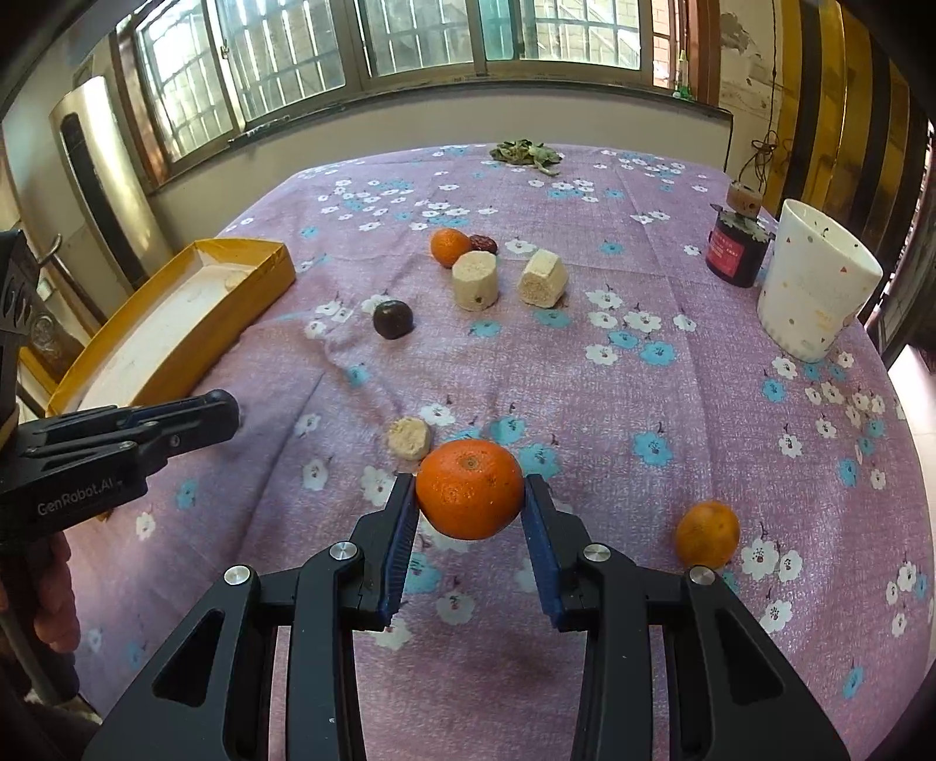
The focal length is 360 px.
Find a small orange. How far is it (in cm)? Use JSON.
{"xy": [469, 484], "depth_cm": 10.3}
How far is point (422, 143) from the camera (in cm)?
108.2
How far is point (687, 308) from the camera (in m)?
0.238
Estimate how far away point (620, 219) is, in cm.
33.4
